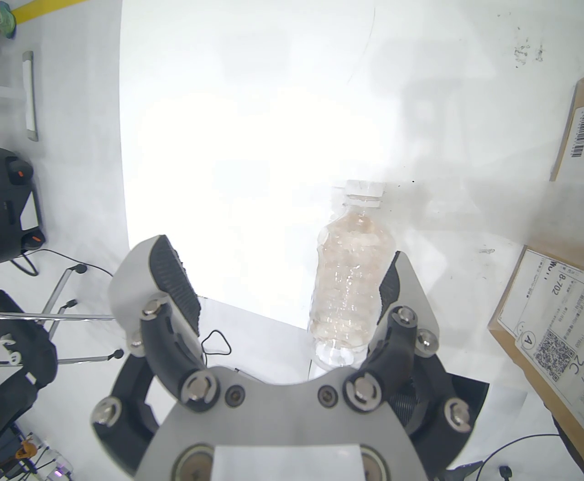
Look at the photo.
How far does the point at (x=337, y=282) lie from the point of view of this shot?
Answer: 19.2 centimetres.
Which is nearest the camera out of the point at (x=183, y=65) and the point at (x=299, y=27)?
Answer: The point at (x=299, y=27).
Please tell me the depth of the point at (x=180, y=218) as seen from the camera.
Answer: 27.9 centimetres.
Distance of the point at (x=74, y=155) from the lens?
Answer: 112.5 centimetres.
